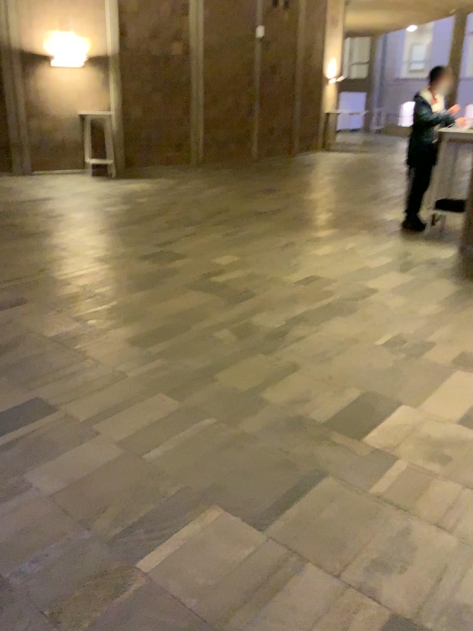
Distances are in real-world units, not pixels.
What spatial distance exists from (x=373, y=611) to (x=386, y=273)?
11.8ft

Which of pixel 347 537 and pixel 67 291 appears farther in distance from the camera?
pixel 67 291

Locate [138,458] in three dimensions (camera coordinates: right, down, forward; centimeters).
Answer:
(-42, 61, 240)

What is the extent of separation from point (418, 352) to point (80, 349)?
6.74ft

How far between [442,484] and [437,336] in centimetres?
157

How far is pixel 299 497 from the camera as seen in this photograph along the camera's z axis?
219cm

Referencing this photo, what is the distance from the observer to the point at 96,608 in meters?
1.69

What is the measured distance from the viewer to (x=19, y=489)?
2186mm

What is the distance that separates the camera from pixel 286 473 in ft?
7.65

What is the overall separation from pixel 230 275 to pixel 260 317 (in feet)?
3.16

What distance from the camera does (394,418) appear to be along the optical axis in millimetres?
2741

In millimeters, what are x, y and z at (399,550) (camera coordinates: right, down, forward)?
(561, 805, 1948)

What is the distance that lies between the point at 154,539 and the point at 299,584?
52 centimetres

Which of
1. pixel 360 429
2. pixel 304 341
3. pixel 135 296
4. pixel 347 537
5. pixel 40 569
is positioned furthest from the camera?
pixel 135 296

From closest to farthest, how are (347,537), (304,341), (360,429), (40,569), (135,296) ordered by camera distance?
(40,569) < (347,537) < (360,429) < (304,341) < (135,296)

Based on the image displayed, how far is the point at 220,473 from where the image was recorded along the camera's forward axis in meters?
2.32

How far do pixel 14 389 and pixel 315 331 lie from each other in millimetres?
1875

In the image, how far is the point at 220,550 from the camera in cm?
193

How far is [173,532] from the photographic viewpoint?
2002 mm

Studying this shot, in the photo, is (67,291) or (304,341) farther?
(67,291)

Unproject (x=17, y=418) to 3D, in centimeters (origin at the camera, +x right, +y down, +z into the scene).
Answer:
(-104, 49, 266)

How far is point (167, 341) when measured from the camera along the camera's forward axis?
352cm
